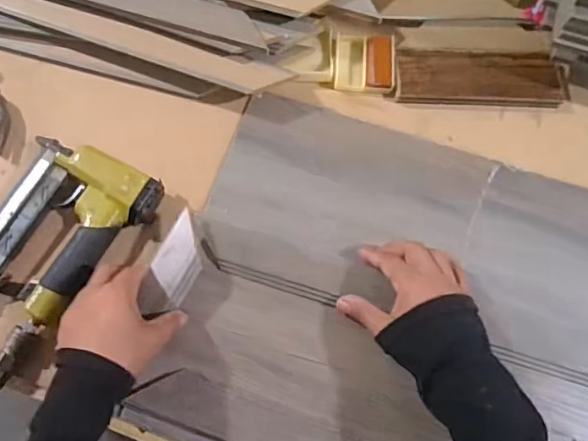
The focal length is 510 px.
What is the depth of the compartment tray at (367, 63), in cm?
60.2
